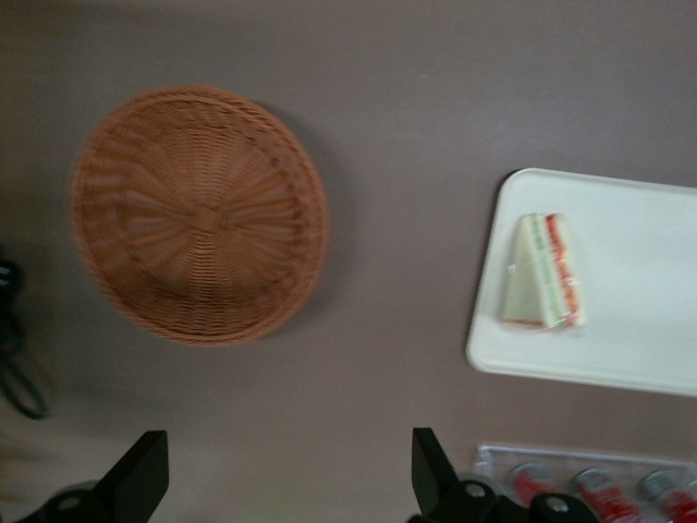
Is the point at (613, 161) located more distant from the camera compared to the point at (240, 385)?
Answer: no
What's the distance to the point at (396, 397) from the camera position, in cm? Reply in plain English.
Answer: It's 58.4 centimetres away.
Tell me the distance from the viewpoint to the point at (314, 301). Answer in cm. Reply in plain English.
Answer: About 55.0 centimetres.
What's the distance to the point at (564, 306) from the camera position, in cm? Reply in plain English.
Answer: I'd say 44.8 centimetres.
Find the distance between the point at (258, 250) and the camera. Answer in cm. Reply in plain English.
Answer: 52.0 centimetres, roughly.
Estimate how far from the lens the point at (90, 197) is. Answer in cm. Reply in plain English.
Answer: 48.2 centimetres.
Please give distance of the point at (90, 197) from the point at (314, 301). Answer in cm. Reply in plain English.
Answer: ~28.8 centimetres
If you stretched a string from the point at (240, 385) straight to the point at (258, 250), how long would it be, in cm? Reply in plain English.
Answer: My estimate is 20.0 centimetres.
